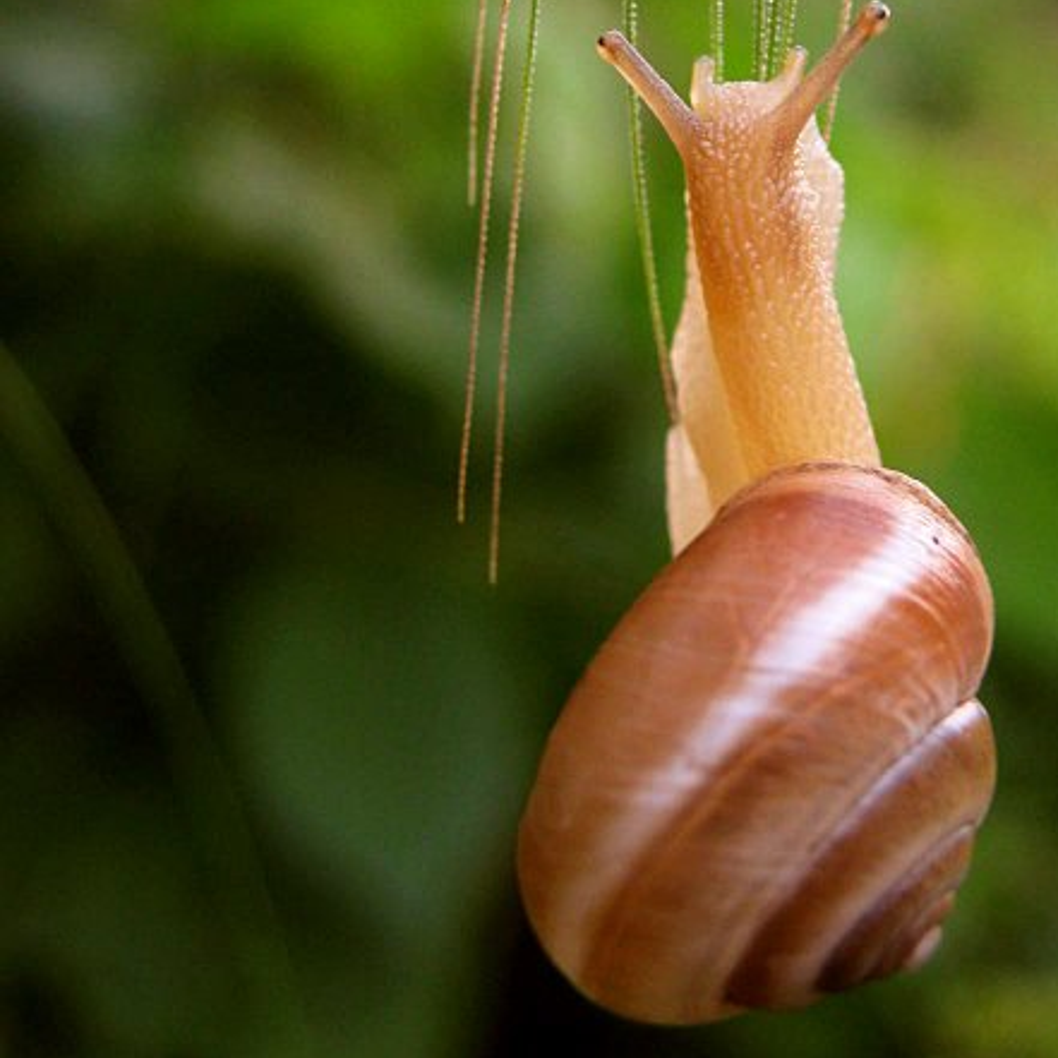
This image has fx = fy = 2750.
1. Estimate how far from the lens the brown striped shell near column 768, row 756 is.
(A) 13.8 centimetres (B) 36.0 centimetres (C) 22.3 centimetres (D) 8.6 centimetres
D
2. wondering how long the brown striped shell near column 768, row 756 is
1.9 centimetres
